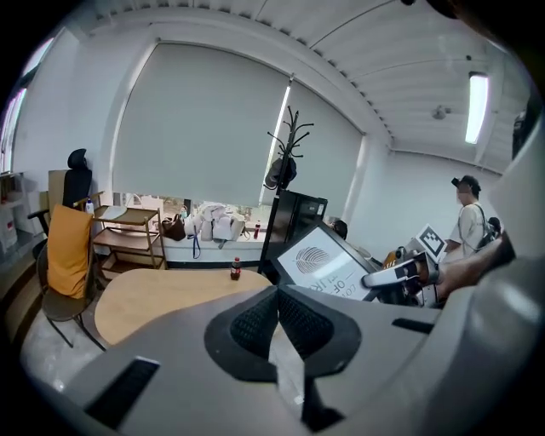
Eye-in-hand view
- Euclidean distance point x=174, y=197 to point x=240, y=169 (meters): 0.77
- depth to point x=245, y=175 (meters): 1.40
- 3D dist point x=180, y=229 to point x=301, y=216 (meters): 1.16
- range to point x=301, y=216 (meters): 1.16
- point x=180, y=229 camera depth (meters): 1.07
- point x=174, y=197 observed depth (meters): 1.14
- point x=243, y=162 observed depth (meters): 1.34
